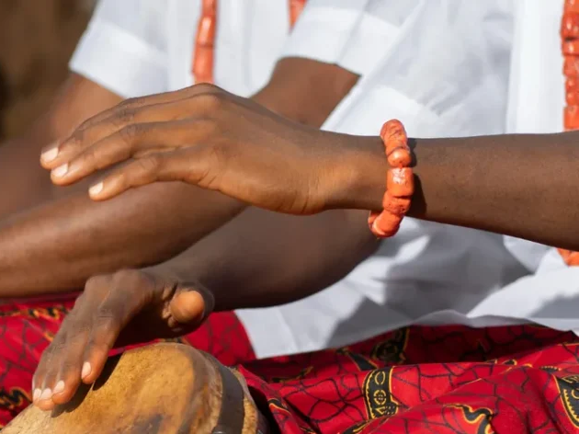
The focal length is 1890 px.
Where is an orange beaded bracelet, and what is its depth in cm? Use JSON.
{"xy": [394, 181], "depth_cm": 123.0}
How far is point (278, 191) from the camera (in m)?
1.225
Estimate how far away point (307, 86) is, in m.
1.649
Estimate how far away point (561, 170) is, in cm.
125.9
